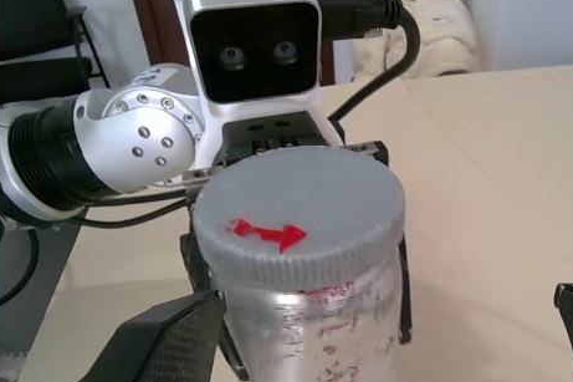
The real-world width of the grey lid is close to five centimetres.
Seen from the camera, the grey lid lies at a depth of eleven centimetres.
